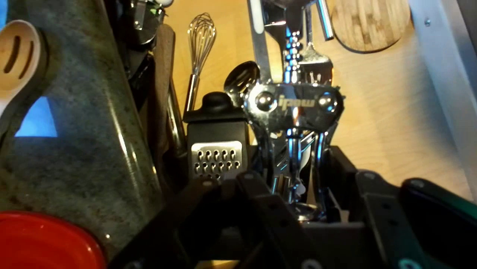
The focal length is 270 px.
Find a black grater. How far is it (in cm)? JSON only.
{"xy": [217, 127], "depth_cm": 37.7}
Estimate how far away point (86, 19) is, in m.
0.281
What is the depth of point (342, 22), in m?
0.386
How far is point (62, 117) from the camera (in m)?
0.279
